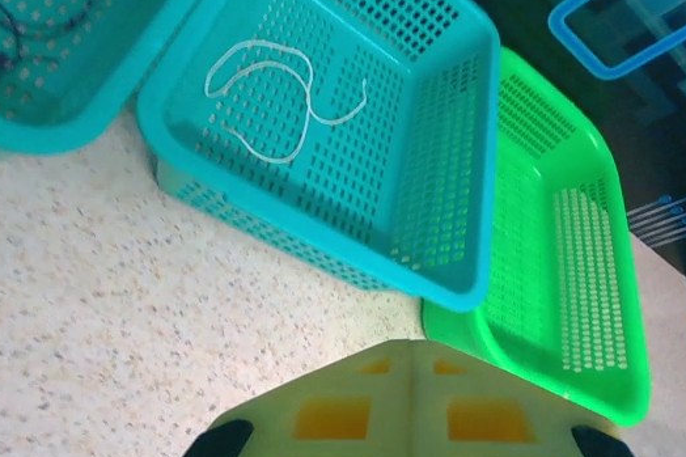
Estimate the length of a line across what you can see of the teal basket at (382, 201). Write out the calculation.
Actual size: about 26.0 cm
Edges: (202, 1), (493, 199)
Size in the image = sqrt((493 - 202)^2 + (199 - 1)^2) = 352 px
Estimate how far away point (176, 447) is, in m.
0.301
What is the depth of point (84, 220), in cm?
31.6
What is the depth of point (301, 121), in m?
0.462
